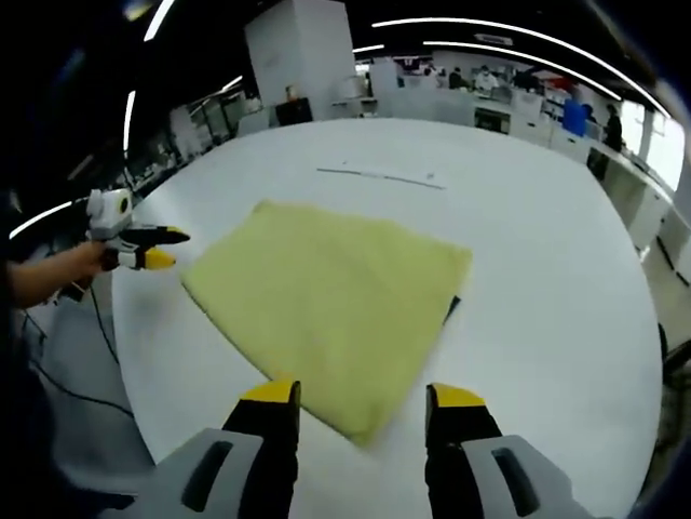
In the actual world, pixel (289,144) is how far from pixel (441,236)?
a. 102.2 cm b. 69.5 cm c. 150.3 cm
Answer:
b
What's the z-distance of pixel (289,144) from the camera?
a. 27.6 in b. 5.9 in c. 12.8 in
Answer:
a
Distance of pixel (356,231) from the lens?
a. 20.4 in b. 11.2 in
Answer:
b
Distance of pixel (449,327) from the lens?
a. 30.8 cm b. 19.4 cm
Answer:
b
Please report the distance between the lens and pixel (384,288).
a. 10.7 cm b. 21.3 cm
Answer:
b
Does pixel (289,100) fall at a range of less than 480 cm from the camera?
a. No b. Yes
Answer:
b
